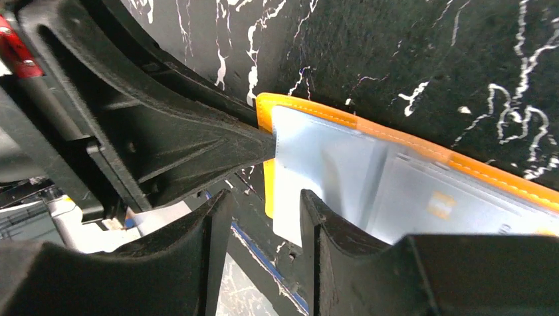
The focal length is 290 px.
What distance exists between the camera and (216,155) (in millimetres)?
158

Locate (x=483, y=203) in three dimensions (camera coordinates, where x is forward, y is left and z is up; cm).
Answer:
(10.6, -7.6, -1.7)

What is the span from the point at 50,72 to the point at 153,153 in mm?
56

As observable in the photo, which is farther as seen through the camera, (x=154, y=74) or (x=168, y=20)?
(x=168, y=20)

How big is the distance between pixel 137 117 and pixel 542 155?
6.12 inches

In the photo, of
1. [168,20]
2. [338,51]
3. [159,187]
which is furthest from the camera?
[168,20]

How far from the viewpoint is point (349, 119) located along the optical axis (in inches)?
5.29

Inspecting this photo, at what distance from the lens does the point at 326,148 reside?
5.84 inches

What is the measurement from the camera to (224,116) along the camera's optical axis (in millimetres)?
148

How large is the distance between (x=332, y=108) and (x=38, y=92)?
0.12m

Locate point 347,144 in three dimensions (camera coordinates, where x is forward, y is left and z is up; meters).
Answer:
(0.138, -0.033, 0.007)

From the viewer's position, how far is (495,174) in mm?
102

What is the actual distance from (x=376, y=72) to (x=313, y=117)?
37 millimetres

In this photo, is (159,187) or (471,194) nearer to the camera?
(471,194)

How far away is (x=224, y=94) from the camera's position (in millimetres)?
161

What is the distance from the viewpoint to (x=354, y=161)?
139mm

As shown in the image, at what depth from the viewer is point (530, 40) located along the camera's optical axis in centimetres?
8.7

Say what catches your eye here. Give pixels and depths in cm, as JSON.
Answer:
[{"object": "card", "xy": [329, 165], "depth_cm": 15.2}]
